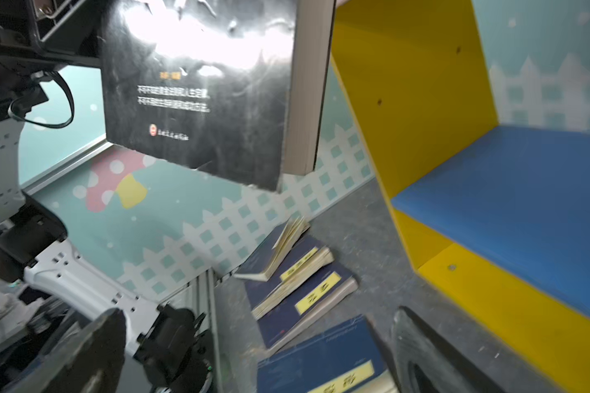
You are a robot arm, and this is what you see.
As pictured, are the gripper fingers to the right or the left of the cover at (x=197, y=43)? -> right
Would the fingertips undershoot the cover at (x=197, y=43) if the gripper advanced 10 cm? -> nope
